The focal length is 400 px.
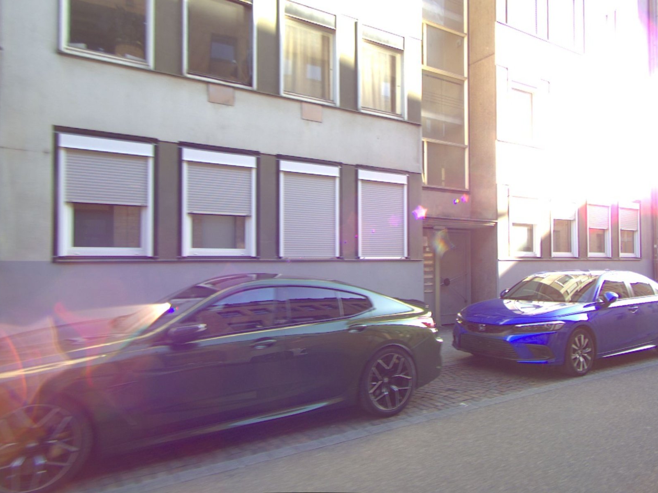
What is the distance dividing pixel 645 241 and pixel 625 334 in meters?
8.77

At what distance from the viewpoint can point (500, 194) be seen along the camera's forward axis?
9742 mm

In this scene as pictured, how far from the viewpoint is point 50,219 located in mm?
5213

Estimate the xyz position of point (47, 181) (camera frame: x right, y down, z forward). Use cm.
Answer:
(-373, -83, 524)

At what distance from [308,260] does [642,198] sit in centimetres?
1185

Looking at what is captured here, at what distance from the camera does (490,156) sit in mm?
9774

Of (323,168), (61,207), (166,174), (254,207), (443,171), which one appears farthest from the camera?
(443,171)

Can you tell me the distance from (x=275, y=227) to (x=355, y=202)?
1729 millimetres

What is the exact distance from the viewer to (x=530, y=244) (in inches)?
408

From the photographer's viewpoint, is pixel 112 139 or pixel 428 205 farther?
pixel 428 205

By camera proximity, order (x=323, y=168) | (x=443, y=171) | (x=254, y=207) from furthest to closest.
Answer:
(x=443, y=171), (x=323, y=168), (x=254, y=207)

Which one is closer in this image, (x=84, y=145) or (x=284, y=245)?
(x=84, y=145)

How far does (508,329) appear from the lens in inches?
226

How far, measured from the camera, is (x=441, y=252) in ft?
32.5

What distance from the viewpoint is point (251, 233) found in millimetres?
6622

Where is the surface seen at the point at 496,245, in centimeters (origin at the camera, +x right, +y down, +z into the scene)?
(391, -2, 965)

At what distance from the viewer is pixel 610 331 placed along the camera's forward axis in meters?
6.17

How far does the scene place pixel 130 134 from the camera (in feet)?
18.6

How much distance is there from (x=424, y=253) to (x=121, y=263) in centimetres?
652

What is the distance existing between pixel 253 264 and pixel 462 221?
4.97m

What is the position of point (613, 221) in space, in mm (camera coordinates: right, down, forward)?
(8337, -706, 12197)

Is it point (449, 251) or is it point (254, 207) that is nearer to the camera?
point (254, 207)

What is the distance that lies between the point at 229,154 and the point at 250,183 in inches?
21.1
